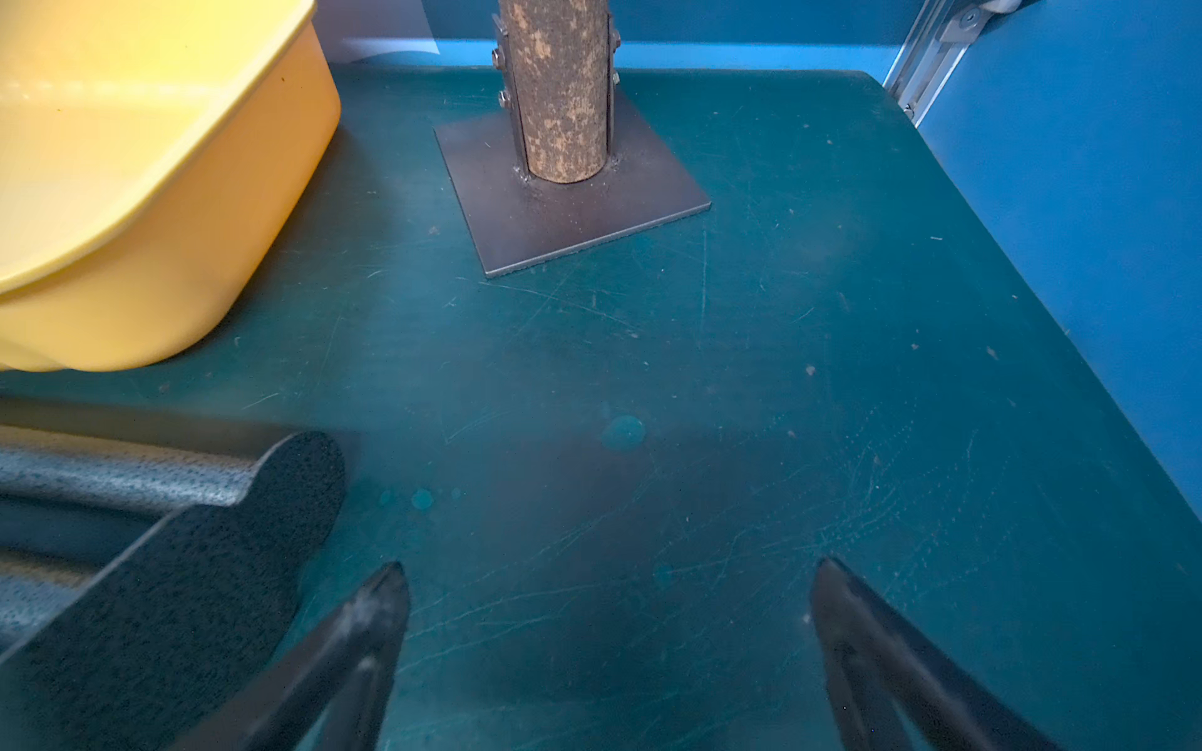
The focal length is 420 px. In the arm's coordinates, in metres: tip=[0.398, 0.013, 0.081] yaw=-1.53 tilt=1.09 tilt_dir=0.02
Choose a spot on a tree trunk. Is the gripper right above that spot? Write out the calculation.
Tree trunk: pixel (559, 91)
Spot straight below the gripper: (607, 633)
Offset right in the image ~ -0.027 m
Offset up in the image ~ 0.220 m
Image right, in the arm's axes = (cos(yaw), sin(yaw)) = (cos(-1.53), sin(-1.53)) = (0.041, -0.999)
Image up, in the arm's axes = (-sin(yaw), cos(yaw)) = (0.999, 0.041)
Move = offset right * image right + offset up * image up = -0.027 * (0.041, -0.999) + 0.220 * (0.999, 0.041) = (0.219, 0.036) m
Goal = tip + move = (0.398, 0.013) + (0.219, 0.036) = (0.617, 0.049) m
Distance to move = sqrt(0.219**2 + 0.036**2) = 0.222 m
Lined up (within 0.02 m)? 0.222 >= 0.02, so no
